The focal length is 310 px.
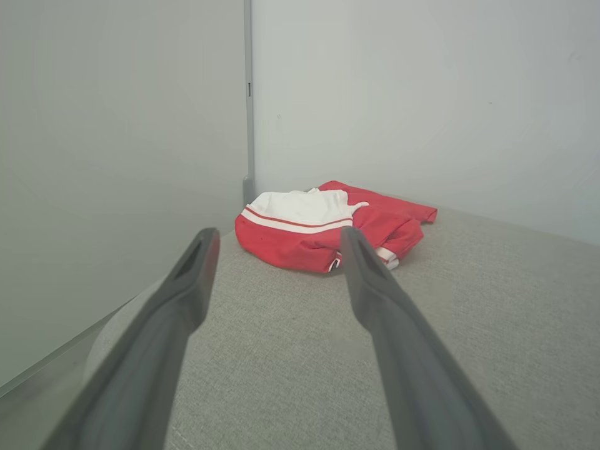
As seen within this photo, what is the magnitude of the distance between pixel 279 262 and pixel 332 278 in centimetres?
6.4

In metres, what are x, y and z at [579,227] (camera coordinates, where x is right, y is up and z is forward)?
(0.554, -0.006, 0.608)

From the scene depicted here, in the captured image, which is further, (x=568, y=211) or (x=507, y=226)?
(x=568, y=211)

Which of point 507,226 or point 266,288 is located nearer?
point 266,288

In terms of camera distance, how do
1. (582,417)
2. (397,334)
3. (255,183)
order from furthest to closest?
(255,183) → (582,417) → (397,334)

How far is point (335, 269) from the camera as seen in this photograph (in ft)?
1.19

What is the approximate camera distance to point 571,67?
524mm

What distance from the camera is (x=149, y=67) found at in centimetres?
61.0

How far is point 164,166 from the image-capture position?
2.355ft

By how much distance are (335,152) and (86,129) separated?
0.57 meters

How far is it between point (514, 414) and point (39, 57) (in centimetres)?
74.2

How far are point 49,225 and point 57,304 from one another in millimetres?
173

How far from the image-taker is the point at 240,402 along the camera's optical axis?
24.1cm

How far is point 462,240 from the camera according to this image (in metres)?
0.42

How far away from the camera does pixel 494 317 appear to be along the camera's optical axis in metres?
0.30

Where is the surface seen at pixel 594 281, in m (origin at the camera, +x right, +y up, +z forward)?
(0.334, -0.065, 0.348)

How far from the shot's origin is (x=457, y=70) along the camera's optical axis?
616 mm

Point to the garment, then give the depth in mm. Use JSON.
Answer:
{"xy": [324, 228], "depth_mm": 360}
